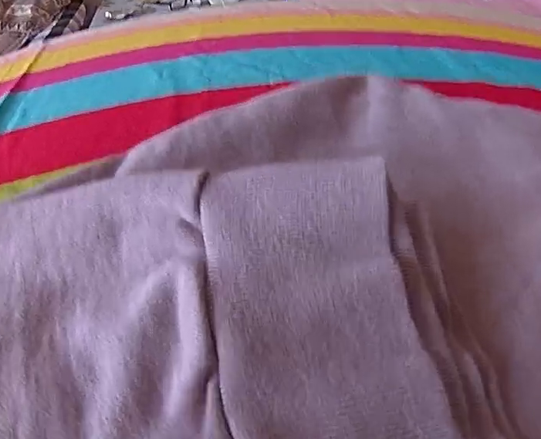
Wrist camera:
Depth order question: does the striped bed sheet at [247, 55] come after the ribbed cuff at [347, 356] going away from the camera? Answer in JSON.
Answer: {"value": true}
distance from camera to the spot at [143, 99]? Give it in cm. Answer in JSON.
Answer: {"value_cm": 30.5}
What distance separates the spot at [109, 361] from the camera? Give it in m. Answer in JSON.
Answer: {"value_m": 0.128}
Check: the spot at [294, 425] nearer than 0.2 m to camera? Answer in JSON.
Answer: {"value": true}
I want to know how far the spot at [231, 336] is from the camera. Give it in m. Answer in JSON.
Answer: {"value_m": 0.126}
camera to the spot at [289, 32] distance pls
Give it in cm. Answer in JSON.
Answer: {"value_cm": 38.8}
